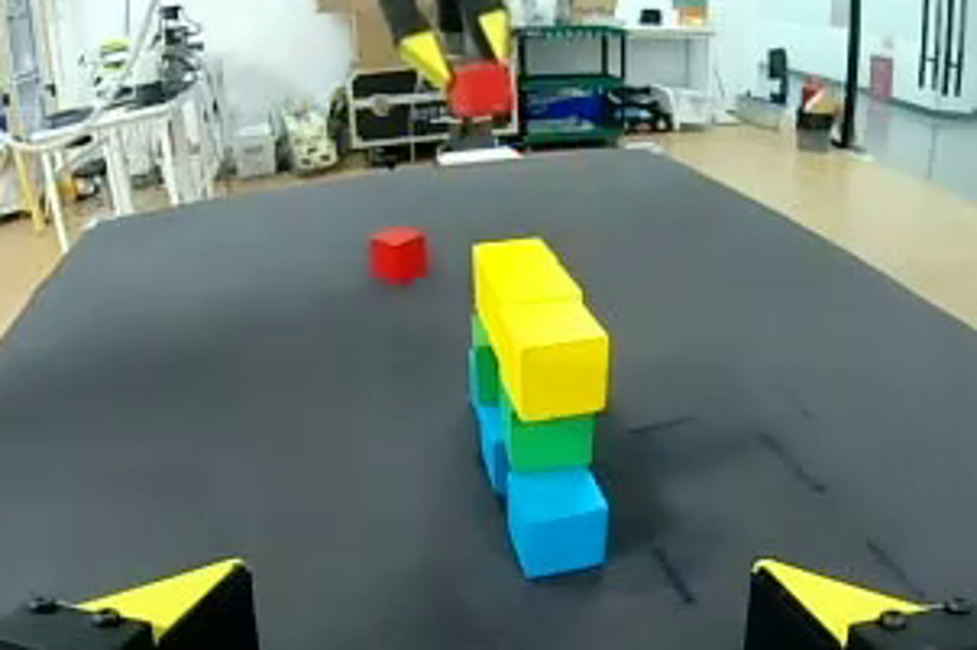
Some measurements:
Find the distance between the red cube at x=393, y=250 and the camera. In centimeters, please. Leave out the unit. 47.3
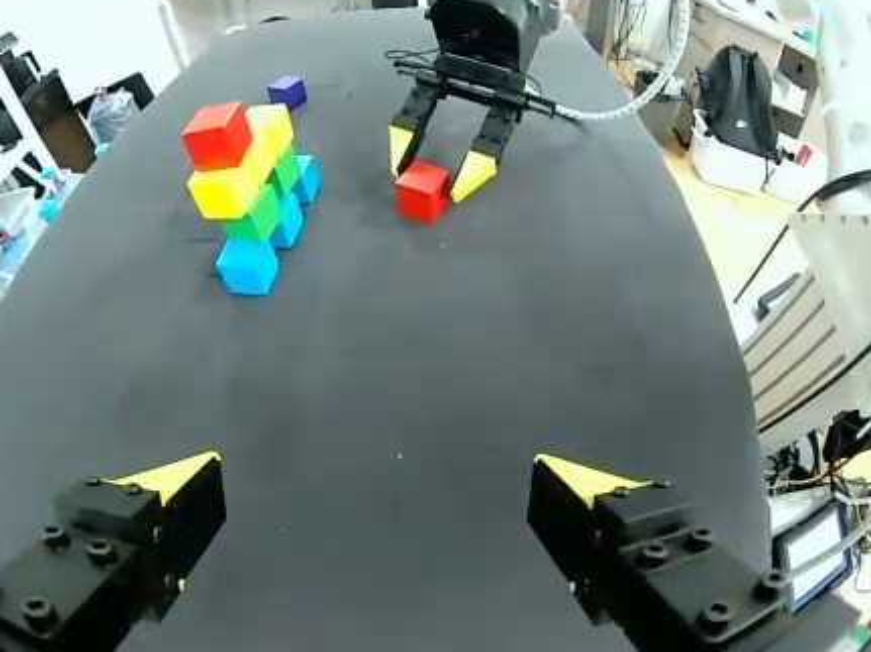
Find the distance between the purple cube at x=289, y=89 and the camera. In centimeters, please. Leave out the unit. 42.9
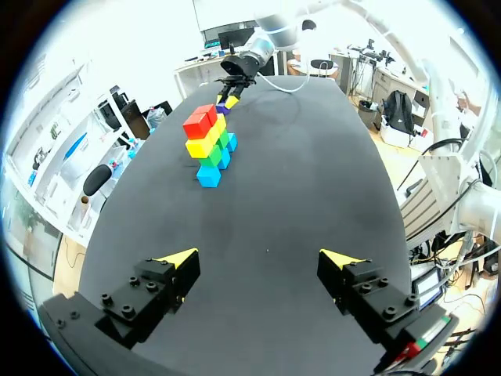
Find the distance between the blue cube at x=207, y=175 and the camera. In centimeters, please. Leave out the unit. 27.1
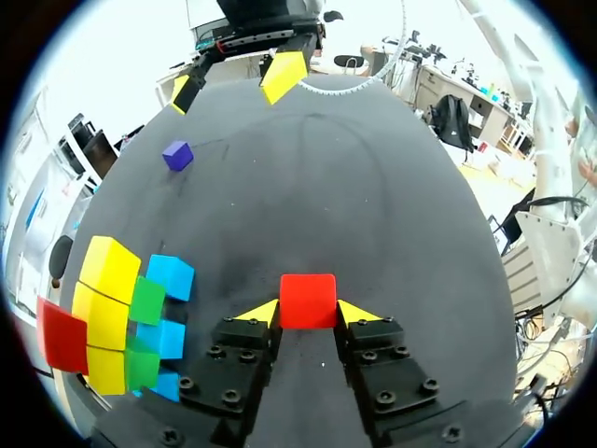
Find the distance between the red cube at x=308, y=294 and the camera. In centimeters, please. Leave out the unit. 10.5
